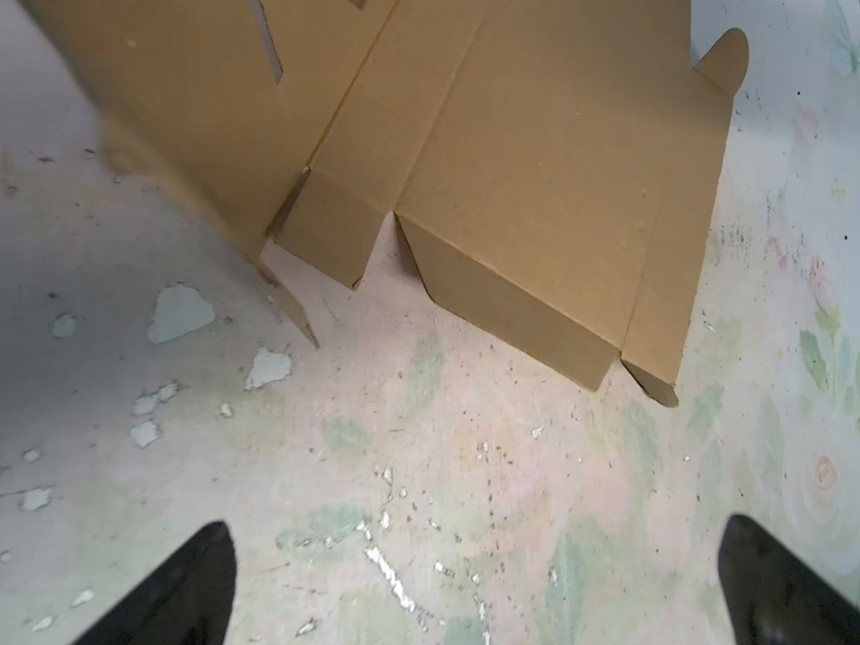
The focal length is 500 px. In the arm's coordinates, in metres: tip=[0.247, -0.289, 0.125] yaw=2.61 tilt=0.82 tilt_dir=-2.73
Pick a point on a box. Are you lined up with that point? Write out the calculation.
Box: at (386, 56)
Going straight down, the gripper lands at: (301, 440)
Offset right in the picture: about 0.028 m
Offset up in the picture: about 0.155 m
Picture right, in the arm's axes = (cos(yaw), sin(yaw)) = (cos(2.61), sin(2.61)) = (-0.862, 0.507)
Picture up, in the arm's axes = (-sin(yaw), cos(yaw)) = (-0.507, -0.862)
Move = offset right * picture right + offset up * picture up = 0.028 * (-0.862, 0.507) + 0.155 * (-0.507, -0.862) = (-0.103, -0.119) m
Target = tip + move = (0.247, -0.289) + (-0.103, -0.119) = (0.144, -0.408) m
Length of the move = sqrt((-0.103)^2 + (-0.119)^2) = 0.157 m
Lined up (within 0.02 m)? 0.157 >= 0.02, so no
